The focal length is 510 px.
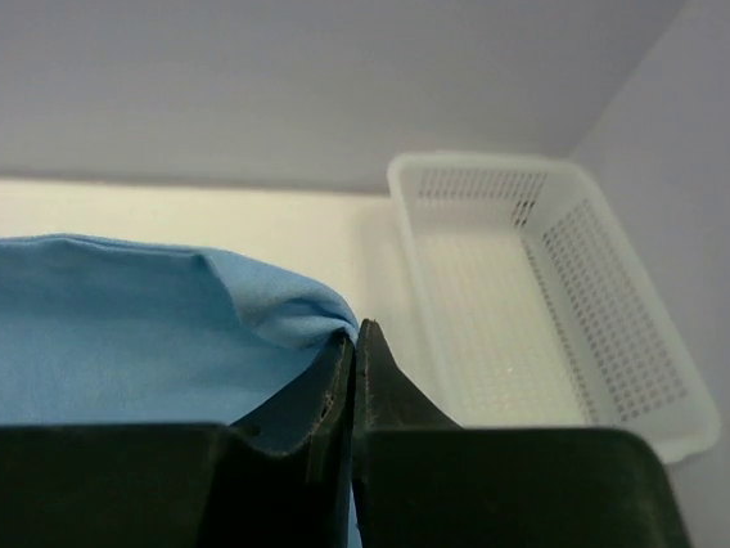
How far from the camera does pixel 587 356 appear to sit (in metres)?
0.562

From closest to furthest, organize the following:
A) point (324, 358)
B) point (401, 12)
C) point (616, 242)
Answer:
point (324, 358)
point (401, 12)
point (616, 242)

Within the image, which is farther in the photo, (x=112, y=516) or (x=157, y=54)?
(x=157, y=54)

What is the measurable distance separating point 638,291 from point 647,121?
17.3 centimetres

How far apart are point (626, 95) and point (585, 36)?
3.64 inches

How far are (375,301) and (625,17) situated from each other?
1.226 feet

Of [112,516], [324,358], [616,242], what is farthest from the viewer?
[616,242]

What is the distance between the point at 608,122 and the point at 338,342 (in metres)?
0.548

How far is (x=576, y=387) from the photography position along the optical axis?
556 mm

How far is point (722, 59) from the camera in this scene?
426mm

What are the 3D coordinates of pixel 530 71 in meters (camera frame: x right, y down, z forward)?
(0.168, -0.206, 0.510)

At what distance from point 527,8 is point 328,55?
18.5cm

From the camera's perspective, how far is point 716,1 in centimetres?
42.9

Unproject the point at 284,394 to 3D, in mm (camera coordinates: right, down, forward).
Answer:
(-15, 22, 93)

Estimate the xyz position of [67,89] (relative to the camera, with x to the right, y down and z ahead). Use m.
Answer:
(-0.272, -0.169, 0.465)

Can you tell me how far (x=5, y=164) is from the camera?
1.741 feet

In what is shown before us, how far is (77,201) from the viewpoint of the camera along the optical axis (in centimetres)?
55.5

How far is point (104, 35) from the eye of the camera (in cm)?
42.6

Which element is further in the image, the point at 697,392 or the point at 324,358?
the point at 697,392

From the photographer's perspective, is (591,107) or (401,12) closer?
(401,12)

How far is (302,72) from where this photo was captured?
48.1 cm

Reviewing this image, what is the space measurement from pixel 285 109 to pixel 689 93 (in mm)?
386

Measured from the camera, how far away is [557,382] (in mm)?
557
